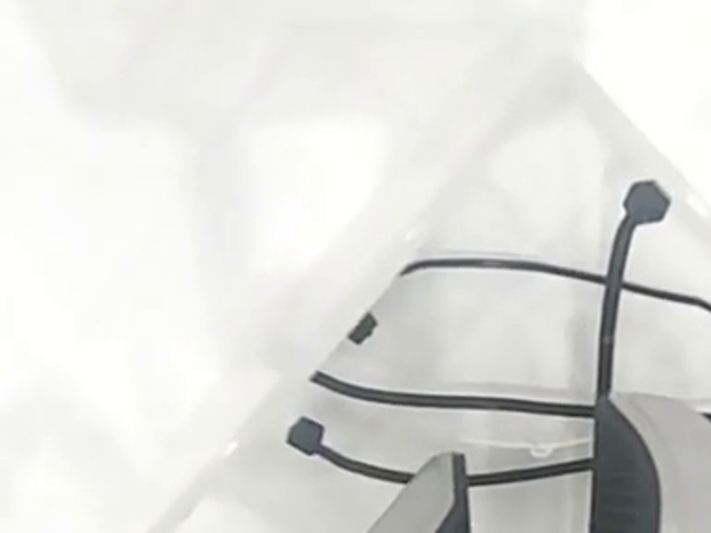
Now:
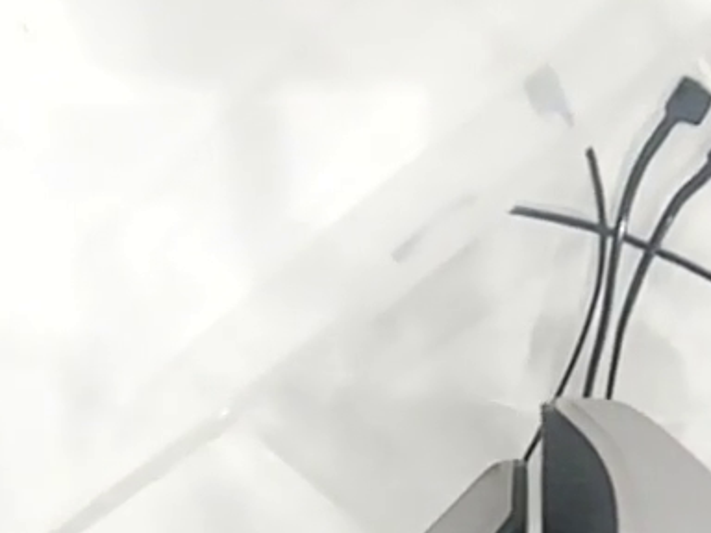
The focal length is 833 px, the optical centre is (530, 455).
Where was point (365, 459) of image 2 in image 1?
[348, 509]
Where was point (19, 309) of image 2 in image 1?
[5, 411]
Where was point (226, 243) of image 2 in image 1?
[187, 323]
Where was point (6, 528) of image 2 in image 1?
out of view
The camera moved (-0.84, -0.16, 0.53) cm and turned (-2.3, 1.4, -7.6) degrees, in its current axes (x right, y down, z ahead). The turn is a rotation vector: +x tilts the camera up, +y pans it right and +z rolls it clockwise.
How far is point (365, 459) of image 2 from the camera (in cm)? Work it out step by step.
Same point in image 1: (348, 509)
Lens distortion: small
Corrected for the turn = (348, 509) rotated by (2.3, -1.4, 7.6) degrees = (323, 450)
Shift in x = 323 - 365 = -42 px
Pixels from centre = 323 - 530 = -207 px
Depth = (focal length * move right - pixels from centre * move ahead) / shift = (833 * (-0.84) - (-207) * 0.53) / (-42) = (-699.72 - (-109.71)) / (-42) = -590.01 / (-42) = 14.0 cm
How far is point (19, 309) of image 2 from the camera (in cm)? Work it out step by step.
Same point in image 1: (5, 411)
Lens distortion: small
Corrected for the turn = (5, 411) rotated by (2.3, -1.4, 7.6) degrees = (-13, 305)
Shift in x = -13 - 19 = -32 px
Pixels from centre = -13 - 530 = -543 px
Depth = (focal length * move right - pixels from centre * move ahead) / shift = (833 * (-0.84) - (-543) * 0.53) / (-32) = (-699.72 - (-287.79)) / (-32) = -411.93 / (-32) = 12.9 cm
